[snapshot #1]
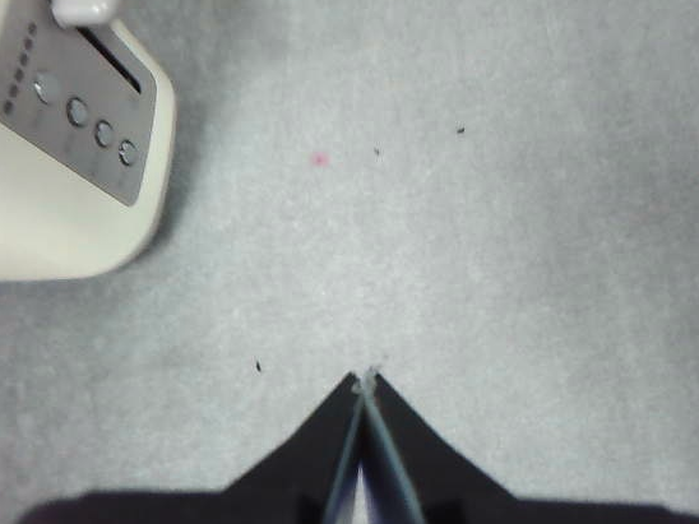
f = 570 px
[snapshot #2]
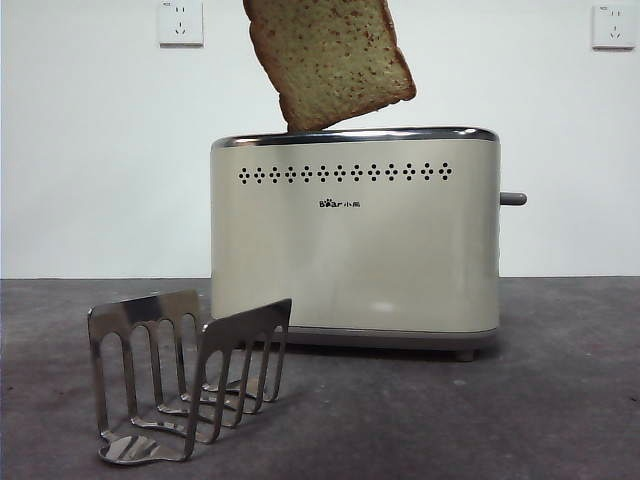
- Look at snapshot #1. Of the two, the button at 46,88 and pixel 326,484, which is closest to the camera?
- pixel 326,484
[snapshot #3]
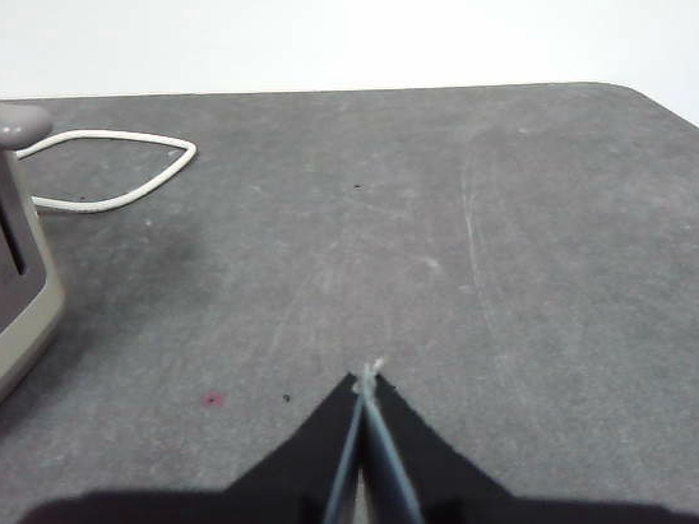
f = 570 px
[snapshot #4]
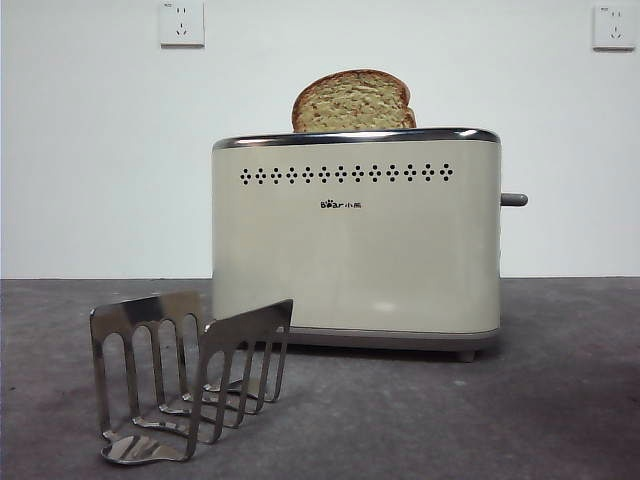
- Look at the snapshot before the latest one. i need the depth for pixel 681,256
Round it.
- 39 cm
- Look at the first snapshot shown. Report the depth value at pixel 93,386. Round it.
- 35 cm
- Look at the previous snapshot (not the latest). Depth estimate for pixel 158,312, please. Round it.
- 35 cm
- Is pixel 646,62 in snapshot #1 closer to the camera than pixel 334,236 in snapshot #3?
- yes
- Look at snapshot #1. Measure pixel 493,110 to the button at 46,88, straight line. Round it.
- 24 cm
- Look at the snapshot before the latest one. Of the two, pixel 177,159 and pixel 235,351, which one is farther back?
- pixel 177,159
